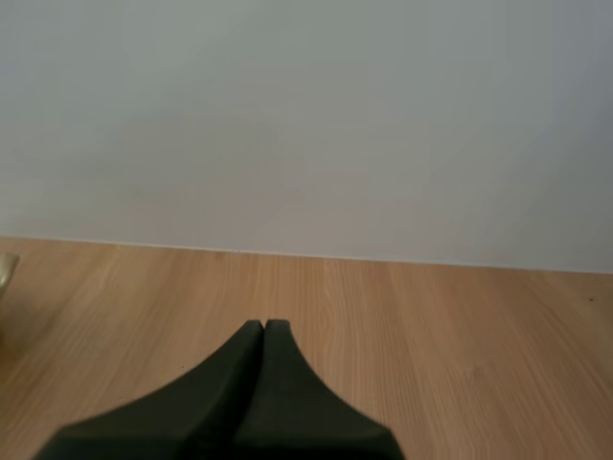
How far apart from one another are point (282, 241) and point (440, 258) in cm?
20.4

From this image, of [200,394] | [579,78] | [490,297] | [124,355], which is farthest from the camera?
[490,297]

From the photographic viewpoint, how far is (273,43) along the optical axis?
0.34 metres

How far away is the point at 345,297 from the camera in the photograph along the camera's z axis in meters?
0.42

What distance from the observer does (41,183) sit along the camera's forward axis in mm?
431

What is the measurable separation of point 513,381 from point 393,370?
110 mm

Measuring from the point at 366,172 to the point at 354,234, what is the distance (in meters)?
0.08

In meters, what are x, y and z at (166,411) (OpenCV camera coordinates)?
(-0.022, 0.028, 0.057)

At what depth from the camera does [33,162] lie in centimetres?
41.7

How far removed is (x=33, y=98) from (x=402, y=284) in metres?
0.45

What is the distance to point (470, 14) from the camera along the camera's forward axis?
0.33 metres

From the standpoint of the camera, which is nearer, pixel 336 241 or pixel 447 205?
pixel 447 205

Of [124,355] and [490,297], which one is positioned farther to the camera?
[490,297]

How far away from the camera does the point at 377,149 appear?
39.9cm

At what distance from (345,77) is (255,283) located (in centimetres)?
24.0

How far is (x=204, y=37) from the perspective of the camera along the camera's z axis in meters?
0.34

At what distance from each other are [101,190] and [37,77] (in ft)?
0.42

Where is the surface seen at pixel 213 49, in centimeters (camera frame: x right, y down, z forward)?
(-9.0, -17.4, 34.8)

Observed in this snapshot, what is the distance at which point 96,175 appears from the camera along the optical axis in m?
0.42

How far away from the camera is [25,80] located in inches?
14.44

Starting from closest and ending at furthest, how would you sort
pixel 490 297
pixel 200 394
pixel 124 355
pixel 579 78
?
pixel 200 394, pixel 124 355, pixel 579 78, pixel 490 297

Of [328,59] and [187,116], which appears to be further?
[187,116]

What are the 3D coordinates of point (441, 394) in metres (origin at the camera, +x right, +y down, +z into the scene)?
(0.115, 0.139, 0.320)
